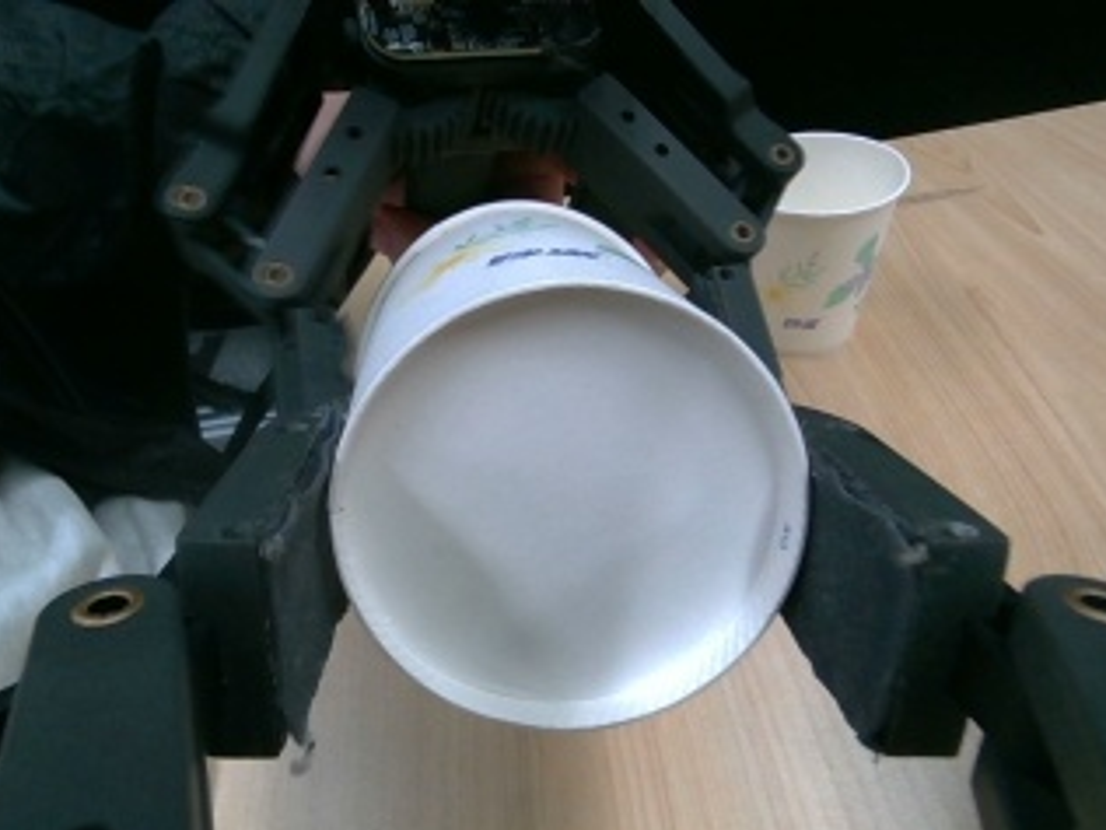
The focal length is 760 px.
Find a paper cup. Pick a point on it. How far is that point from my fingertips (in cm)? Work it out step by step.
Where the fingertips would meet: at (552, 463), depth ≈ 11.2 cm
Paper cup: at (568, 495), depth ≈ 8.3 cm
Forward = object depth − fingertip depth = 8.3 − 11.2 = -2.9 cm
Right of the fingertips ≈ -0.1 cm
Down from the fingertips ≈ 0.2 cm
Total distance = √(forward² + right² + down²) = √((-2.9)² + (-0.1)² + 0.2²) = 2.9 cm
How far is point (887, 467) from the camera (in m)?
0.08
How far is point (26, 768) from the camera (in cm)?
5.0
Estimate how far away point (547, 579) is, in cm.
8.5
